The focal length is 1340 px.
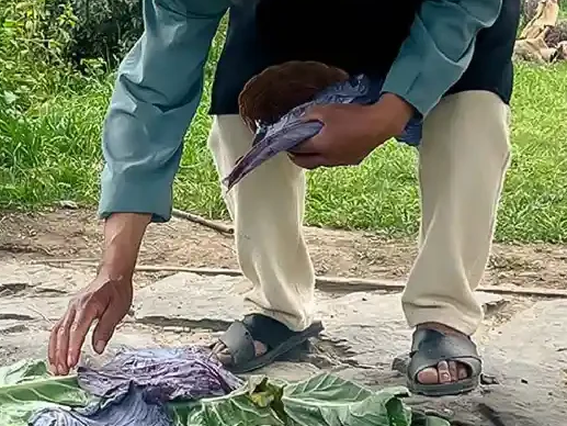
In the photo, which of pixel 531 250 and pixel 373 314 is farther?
pixel 531 250

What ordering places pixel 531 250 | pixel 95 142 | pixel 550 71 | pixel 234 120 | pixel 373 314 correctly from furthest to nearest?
pixel 550 71 → pixel 95 142 → pixel 531 250 → pixel 373 314 → pixel 234 120

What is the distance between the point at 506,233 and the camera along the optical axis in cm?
507

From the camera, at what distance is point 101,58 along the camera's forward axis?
821 centimetres

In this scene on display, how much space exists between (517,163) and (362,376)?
10.9 feet

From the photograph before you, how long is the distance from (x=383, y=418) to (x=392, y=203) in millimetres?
2841

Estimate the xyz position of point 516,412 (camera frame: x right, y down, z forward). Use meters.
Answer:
(0.50, 0.42, 2.88)

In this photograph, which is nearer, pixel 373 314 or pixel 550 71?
pixel 373 314

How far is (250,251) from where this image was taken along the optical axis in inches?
126

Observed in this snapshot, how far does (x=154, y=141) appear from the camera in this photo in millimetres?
2759

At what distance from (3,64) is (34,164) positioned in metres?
0.71

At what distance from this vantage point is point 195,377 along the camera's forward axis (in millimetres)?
2708

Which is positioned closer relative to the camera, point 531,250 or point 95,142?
point 531,250

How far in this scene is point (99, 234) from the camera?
4920 millimetres

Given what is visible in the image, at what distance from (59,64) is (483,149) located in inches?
207

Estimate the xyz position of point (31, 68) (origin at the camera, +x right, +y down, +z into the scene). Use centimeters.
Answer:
(-137, -79, 721)

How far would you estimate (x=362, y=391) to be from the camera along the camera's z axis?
273cm

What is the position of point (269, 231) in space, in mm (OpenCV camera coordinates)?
(-34, 43, 3180)

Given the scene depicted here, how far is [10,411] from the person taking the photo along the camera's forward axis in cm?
260

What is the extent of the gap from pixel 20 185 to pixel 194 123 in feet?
5.48

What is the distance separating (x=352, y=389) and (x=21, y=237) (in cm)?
237

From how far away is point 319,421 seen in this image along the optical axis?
2.65 m

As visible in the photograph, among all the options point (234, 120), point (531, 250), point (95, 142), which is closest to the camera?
point (234, 120)
